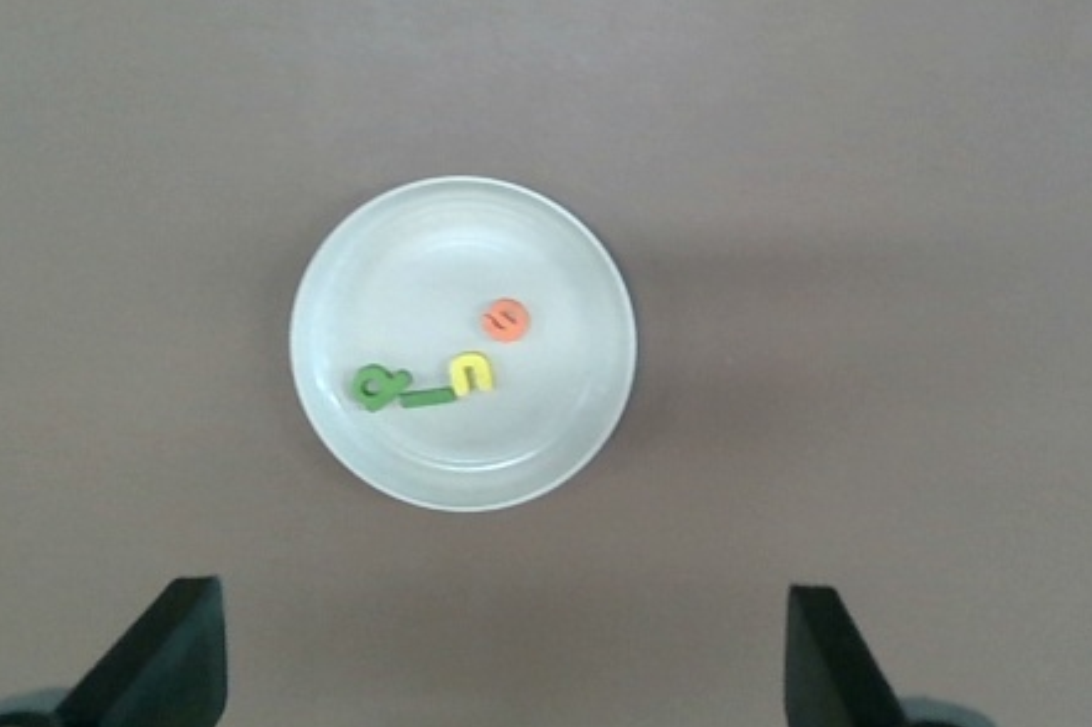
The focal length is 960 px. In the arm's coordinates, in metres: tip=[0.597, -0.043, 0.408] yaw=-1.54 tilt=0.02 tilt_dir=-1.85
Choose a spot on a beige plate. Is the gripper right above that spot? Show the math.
Beige plate: at (448, 233)
Spot straight below the gripper: (539, 273)
Offset right in the image ~ -0.053 m
Offset up in the image ~ 0.025 m
Image right, in the arm's axes = (cos(yaw), sin(yaw)) = (cos(-1.54), sin(-1.54)) = (0.031, -1.000)
Image up, in the arm's axes = (-sin(yaw), cos(yaw)) = (1.000, 0.031)
Move = offset right * image right + offset up * image up = -0.053 * (0.031, -1.000) + 0.025 * (1.000, 0.031) = (0.023, 0.054) m
New position = tip + move = (0.597, -0.043) + (0.023, 0.054) = (0.620, 0.011) m
Distance to move = sqrt(0.023**2 + 0.054**2) = 0.059 m
Lined up (within 0.02 m)? 0.059 >= 0.02, so no
